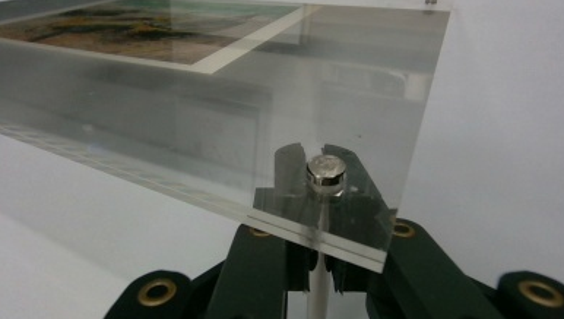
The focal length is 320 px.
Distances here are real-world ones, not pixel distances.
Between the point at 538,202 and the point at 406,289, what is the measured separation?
10.5 cm

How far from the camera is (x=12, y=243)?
149mm

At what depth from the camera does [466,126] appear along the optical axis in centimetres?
15.3

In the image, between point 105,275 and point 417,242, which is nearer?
point 417,242

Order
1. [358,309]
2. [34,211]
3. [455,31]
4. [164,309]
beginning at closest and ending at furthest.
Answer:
[164,309]
[358,309]
[34,211]
[455,31]

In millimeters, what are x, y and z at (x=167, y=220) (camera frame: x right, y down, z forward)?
(-52, 27, 144)

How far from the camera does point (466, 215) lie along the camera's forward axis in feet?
0.409

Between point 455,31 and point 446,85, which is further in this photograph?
point 455,31

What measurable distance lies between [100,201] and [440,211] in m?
0.157

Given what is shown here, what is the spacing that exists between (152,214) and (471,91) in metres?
0.173

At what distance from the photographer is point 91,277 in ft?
0.432

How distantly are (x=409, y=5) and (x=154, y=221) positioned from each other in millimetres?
227

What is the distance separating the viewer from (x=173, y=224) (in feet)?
0.467

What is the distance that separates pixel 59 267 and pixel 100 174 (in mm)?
50

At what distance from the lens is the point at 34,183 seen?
0.565 ft

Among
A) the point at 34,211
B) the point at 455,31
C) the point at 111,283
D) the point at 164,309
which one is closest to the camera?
the point at 164,309

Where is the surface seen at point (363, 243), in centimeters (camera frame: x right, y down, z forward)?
(1.7, 1.8, 6.6)

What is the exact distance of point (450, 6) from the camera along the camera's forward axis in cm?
22.2

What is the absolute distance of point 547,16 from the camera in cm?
19.8

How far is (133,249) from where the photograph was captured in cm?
13.7

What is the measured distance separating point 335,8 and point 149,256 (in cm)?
21.5

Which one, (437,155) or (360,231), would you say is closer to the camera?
(360,231)

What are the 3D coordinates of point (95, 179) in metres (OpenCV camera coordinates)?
(-0.098, 0.010, 0.168)
